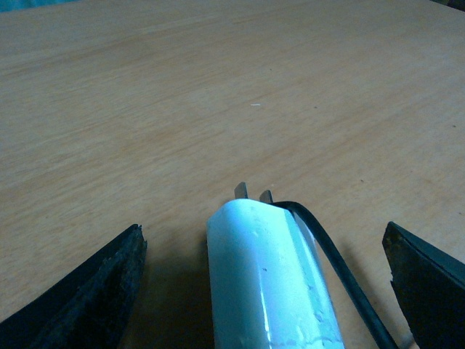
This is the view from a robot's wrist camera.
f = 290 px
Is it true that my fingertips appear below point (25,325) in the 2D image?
No.
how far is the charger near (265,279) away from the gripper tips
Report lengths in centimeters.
The gap from the gripper tips to the charger near (265,279) is around 2.2 cm.
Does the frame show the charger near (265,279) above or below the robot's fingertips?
The charger near (265,279) appears below the robot's fingertips in the frame.
